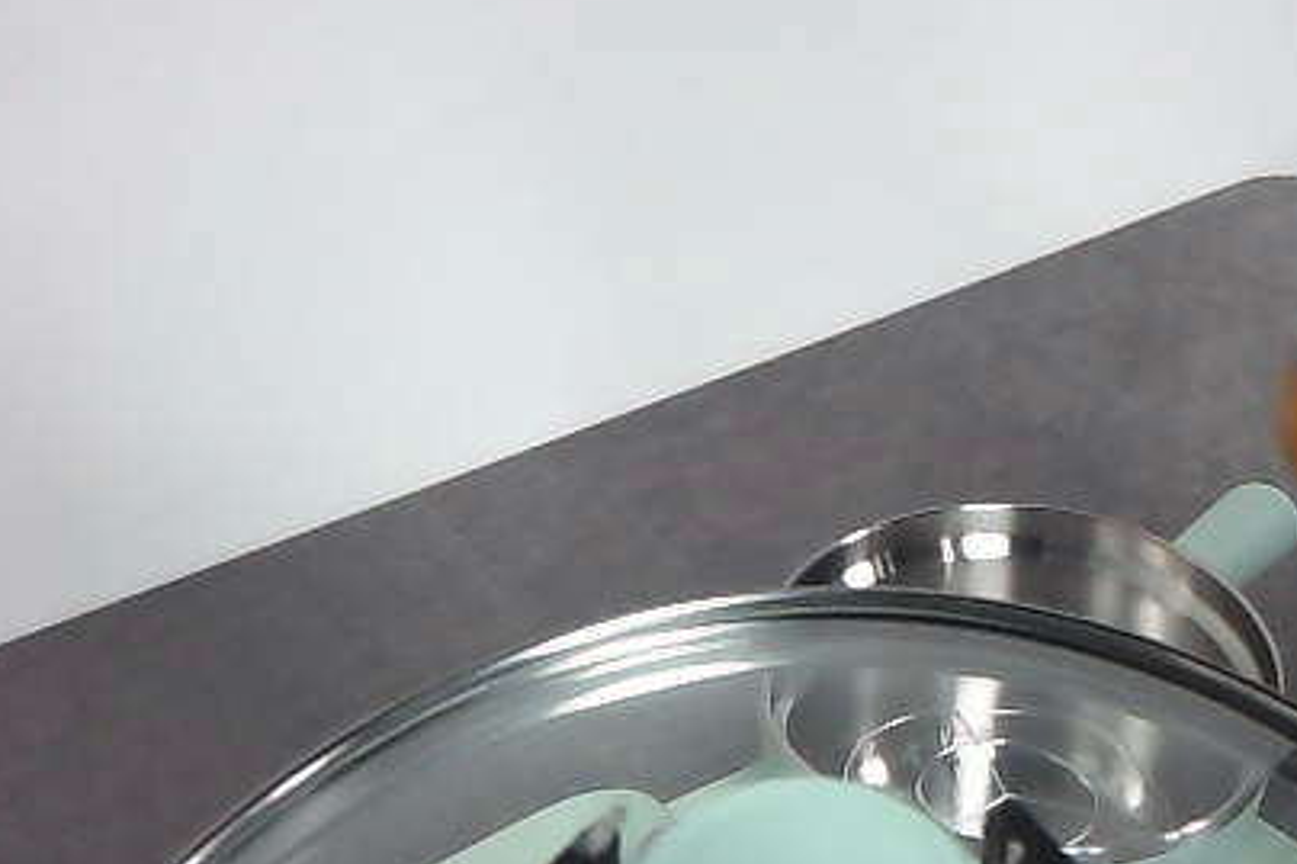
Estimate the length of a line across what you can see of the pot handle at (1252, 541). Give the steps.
Real span ≈ 2.9 cm
Edge pixels: (1214, 504), (1274, 563)
Apparent span = √((1274 − 1214)² + (563 − 504)²) = 84 px
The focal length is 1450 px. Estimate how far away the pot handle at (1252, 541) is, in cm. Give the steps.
Depth = focal length × real span / apparent span = 1450 × 2.9 / 84 = 50.1 cm
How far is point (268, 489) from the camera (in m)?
0.726
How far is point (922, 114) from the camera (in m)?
0.857
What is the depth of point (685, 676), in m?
0.185
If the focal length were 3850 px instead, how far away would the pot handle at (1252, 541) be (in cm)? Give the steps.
Depth = focal length × real span / apparent span = 3850 × 2.9 / 84 = 132.9 cm
